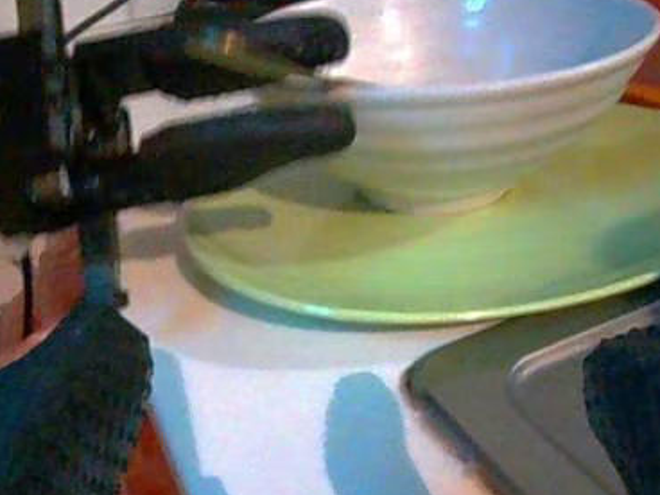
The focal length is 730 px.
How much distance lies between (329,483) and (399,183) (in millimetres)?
119

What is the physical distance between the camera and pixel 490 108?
8.61 inches

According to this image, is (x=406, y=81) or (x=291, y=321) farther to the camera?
(x=406, y=81)

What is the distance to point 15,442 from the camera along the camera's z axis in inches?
2.56

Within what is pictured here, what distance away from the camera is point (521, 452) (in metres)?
0.175

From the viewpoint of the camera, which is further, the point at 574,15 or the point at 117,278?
the point at 574,15

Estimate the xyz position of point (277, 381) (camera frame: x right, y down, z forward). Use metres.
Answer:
(-0.016, 0.041, 0.220)

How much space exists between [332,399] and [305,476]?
0.029m

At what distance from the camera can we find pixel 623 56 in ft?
0.734

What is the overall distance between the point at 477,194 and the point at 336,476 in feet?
0.419

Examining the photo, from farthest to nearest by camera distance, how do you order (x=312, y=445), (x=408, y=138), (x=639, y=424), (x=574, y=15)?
(x=574, y=15), (x=408, y=138), (x=312, y=445), (x=639, y=424)

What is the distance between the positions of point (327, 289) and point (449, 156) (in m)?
0.060

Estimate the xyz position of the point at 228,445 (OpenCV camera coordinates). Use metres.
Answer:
(-0.029, 0.056, 0.200)

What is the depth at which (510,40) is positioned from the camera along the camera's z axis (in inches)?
12.63

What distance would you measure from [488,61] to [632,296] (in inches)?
5.64

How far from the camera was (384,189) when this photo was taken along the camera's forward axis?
26.9cm

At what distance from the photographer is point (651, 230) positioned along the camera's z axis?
24.9 centimetres

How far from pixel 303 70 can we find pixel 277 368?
0.308ft

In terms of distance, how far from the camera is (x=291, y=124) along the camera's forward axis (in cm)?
20.0

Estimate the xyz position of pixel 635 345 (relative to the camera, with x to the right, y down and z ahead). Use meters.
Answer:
(0.039, 0.013, 0.091)

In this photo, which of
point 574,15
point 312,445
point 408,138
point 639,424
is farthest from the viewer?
point 574,15

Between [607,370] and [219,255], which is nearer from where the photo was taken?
[607,370]

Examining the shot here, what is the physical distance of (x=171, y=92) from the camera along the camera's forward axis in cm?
23.4
